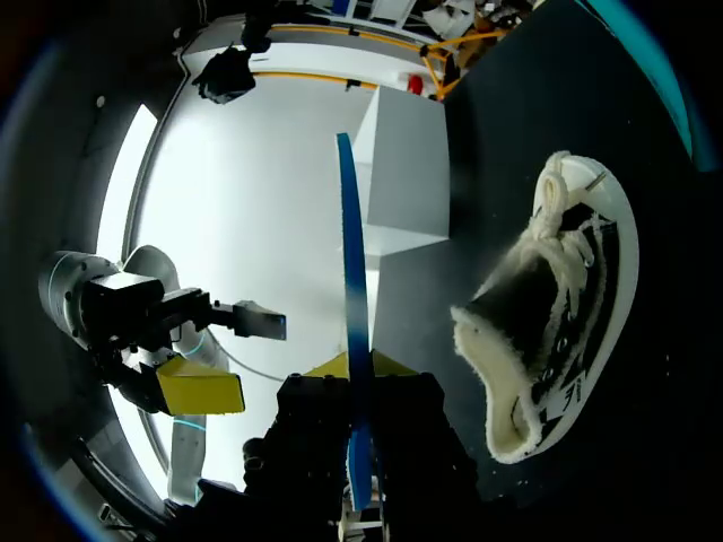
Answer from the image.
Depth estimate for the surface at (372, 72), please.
The depth is 160.3 centimetres.
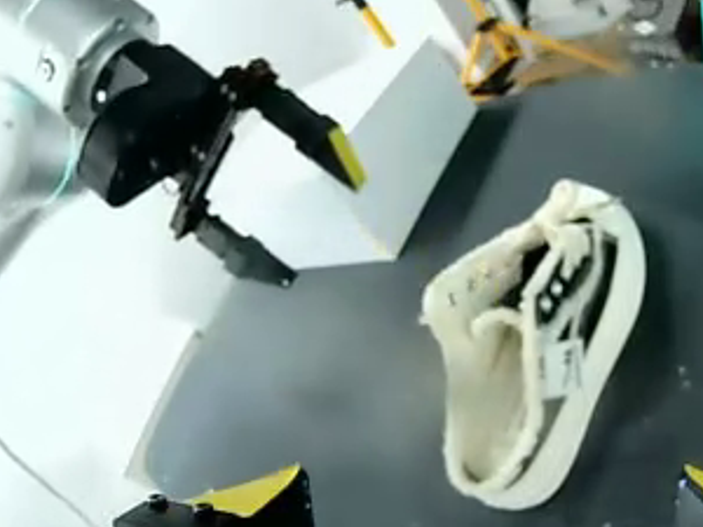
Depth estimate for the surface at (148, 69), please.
The depth is 27.7 centimetres.
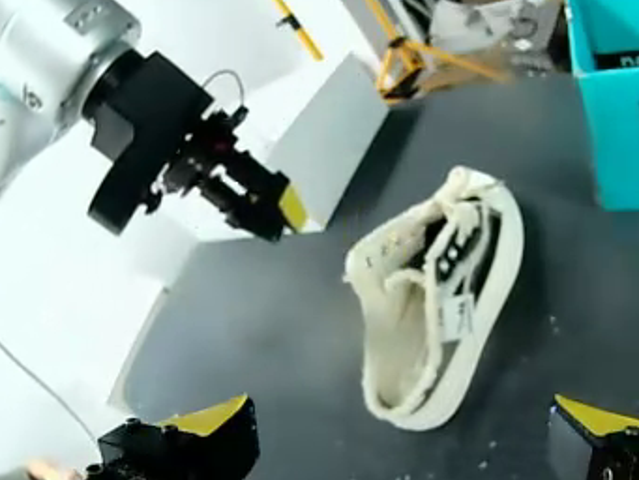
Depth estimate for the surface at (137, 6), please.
The depth is 146.7 centimetres.
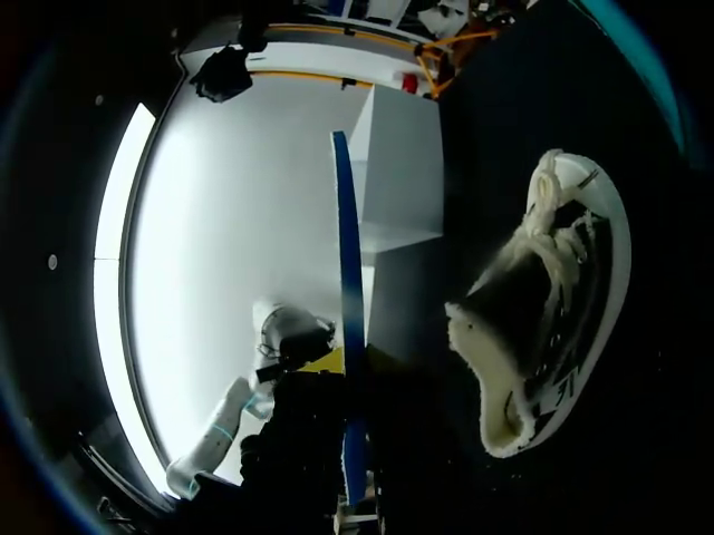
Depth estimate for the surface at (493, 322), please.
The depth is 10.2 centimetres.
